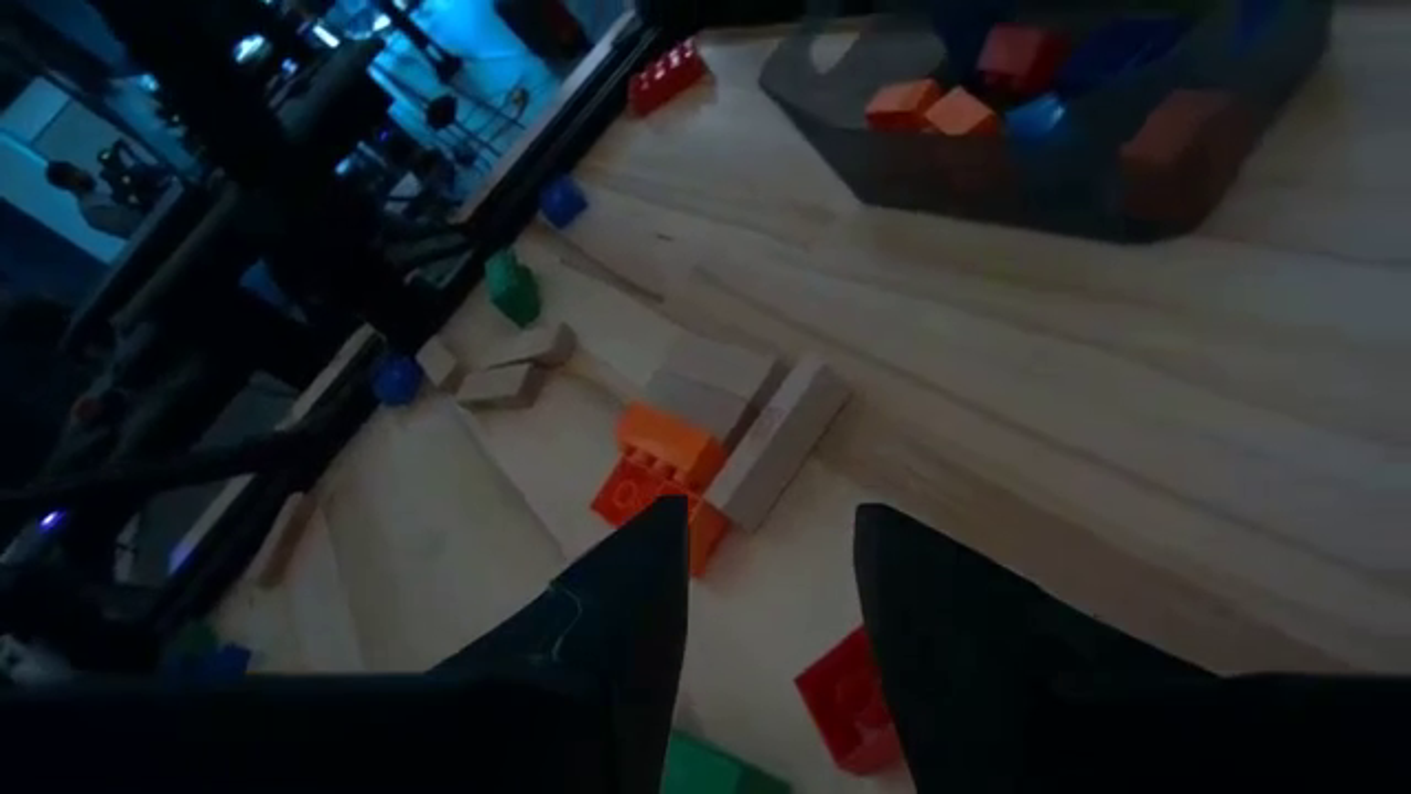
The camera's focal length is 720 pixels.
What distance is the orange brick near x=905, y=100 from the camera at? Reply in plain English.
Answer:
Relative to the camera, the orange brick near x=905, y=100 sits at a depth of 34.5 cm.
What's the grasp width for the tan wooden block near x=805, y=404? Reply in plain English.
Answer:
The width across the tan wooden block near x=805, y=404 works out to 2.6 cm.
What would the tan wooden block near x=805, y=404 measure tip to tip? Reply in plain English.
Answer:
From one end to the other, the tan wooden block near x=805, y=404 is roughly 7.5 cm.
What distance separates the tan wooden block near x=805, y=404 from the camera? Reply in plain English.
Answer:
From the viewpoint of this photo, the tan wooden block near x=805, y=404 is 30.3 cm away.
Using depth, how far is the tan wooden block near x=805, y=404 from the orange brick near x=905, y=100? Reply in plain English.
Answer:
Going straight from the tan wooden block near x=805, y=404 to the orange brick near x=905, y=100 covers 16.2 cm.
